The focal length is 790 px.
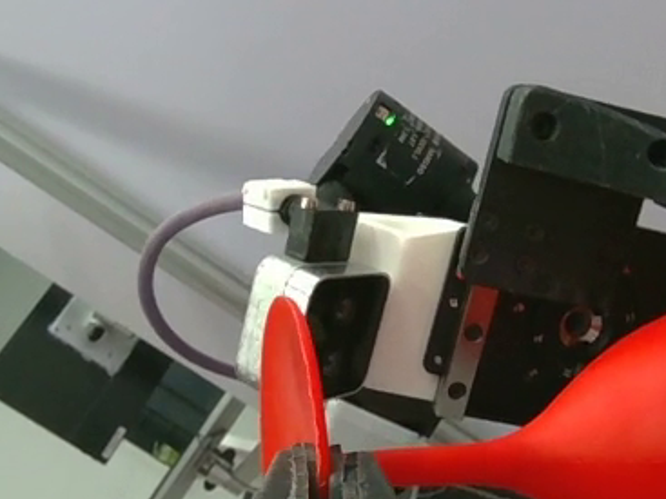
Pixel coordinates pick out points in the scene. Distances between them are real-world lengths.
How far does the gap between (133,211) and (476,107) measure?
1.056 ft

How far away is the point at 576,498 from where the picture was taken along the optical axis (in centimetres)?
17.0

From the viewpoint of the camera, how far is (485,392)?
0.26 metres

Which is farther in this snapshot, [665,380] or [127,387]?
[127,387]

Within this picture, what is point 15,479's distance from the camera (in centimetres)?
195.3

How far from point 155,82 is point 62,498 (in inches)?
63.80

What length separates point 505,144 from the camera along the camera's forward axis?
22.7 centimetres

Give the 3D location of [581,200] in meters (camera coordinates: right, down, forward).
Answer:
(0.075, -0.015, 0.239)

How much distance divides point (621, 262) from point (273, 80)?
17.13 inches

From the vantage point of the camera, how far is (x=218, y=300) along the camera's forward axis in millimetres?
722

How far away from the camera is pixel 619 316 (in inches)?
10.19

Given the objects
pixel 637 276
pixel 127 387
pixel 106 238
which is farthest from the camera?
pixel 127 387

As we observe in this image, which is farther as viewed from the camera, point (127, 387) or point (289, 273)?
point (127, 387)

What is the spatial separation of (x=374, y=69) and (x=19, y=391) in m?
0.70

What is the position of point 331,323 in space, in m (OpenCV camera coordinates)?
(-0.001, 0.023, 0.238)

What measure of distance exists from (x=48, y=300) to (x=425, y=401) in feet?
2.91

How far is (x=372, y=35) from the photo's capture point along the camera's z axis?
60.0 cm

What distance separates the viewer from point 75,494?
199.7 centimetres

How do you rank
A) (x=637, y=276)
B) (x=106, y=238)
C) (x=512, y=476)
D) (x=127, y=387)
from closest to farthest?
(x=512, y=476) → (x=637, y=276) → (x=106, y=238) → (x=127, y=387)

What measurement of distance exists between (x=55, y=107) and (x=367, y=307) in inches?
20.60

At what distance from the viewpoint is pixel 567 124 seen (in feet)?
0.72

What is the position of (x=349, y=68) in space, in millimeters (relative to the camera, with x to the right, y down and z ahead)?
(13, -140, 616)

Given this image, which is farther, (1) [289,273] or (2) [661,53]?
(2) [661,53]
